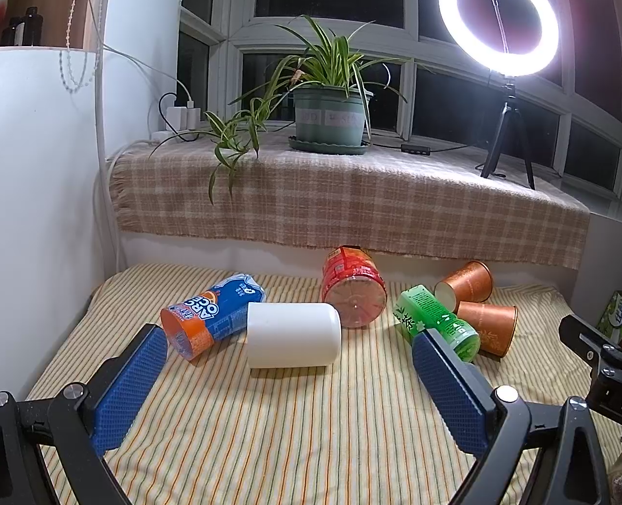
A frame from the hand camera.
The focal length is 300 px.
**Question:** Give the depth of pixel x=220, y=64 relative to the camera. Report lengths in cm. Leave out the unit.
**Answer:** 92.9

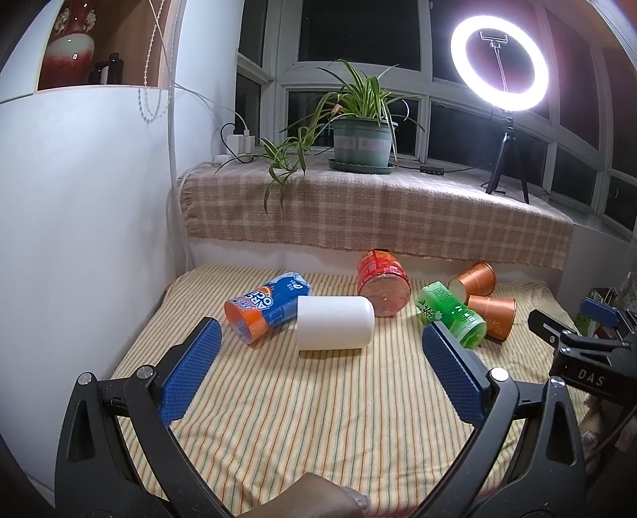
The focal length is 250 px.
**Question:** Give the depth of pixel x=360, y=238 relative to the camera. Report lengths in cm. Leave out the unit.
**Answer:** 45.0

